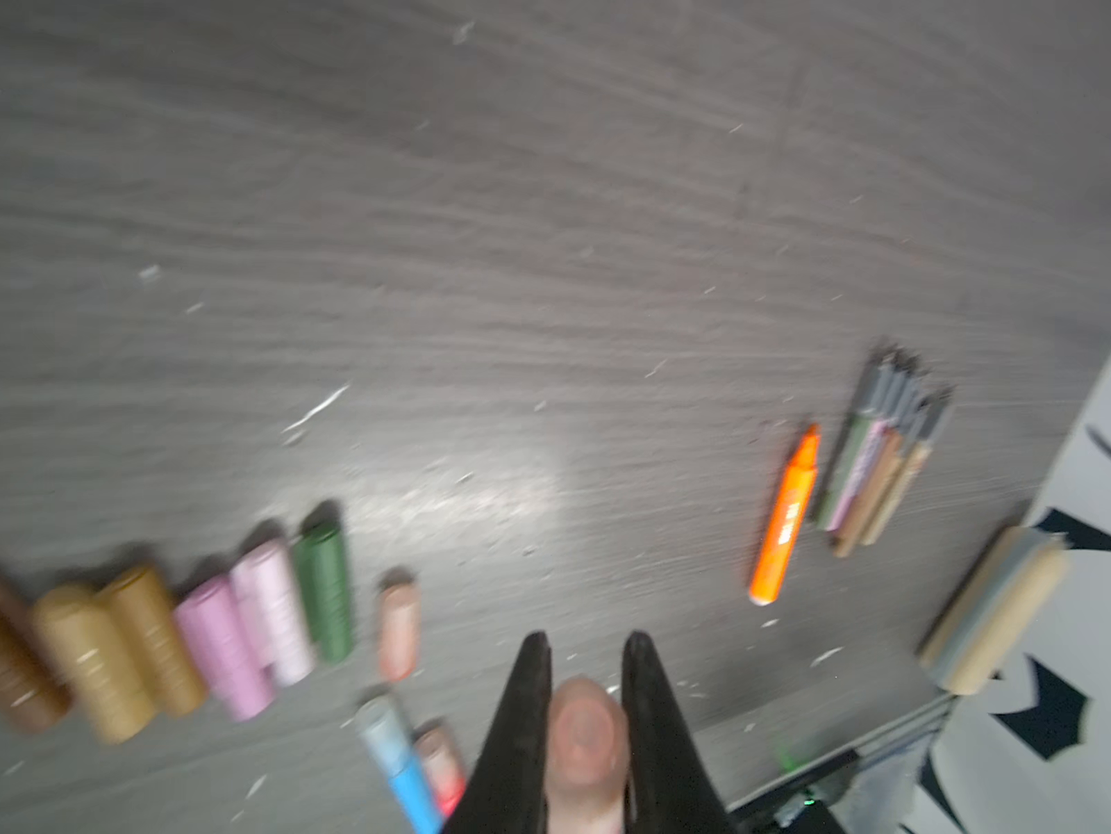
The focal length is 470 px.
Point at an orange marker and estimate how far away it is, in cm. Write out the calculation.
Pixel: (799, 476)
Endpoints: (759, 605), (816, 424)
Span in pixels = √((816 - 759)² + (605 - 424)²) = 190 px
Physical span ≈ 12.2 cm
Depth = focal length · physical span / span in pixels = 470 · 12.2 / 190 = 30.2 cm
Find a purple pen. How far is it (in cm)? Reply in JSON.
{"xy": [212, 627], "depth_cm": 16.3}
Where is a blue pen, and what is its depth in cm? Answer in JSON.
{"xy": [387, 737], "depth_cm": 21.8}
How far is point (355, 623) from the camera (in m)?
0.201
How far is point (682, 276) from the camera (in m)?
0.210
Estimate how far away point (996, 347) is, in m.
0.355
